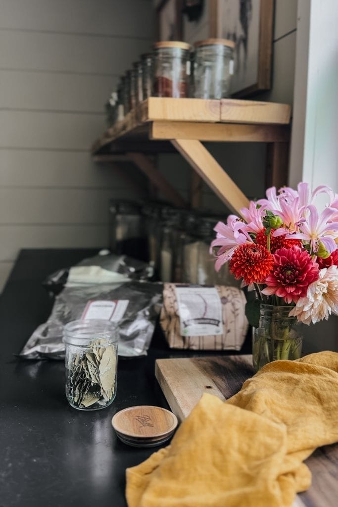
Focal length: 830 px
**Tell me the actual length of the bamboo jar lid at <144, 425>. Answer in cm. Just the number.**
9

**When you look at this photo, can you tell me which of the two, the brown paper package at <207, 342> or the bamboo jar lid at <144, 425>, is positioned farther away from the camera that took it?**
brown paper package

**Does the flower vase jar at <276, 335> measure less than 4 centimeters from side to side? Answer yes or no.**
no

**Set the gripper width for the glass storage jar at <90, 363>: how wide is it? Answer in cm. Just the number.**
7

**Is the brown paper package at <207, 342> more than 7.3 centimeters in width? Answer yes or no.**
yes

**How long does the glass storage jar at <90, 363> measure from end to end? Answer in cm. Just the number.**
13

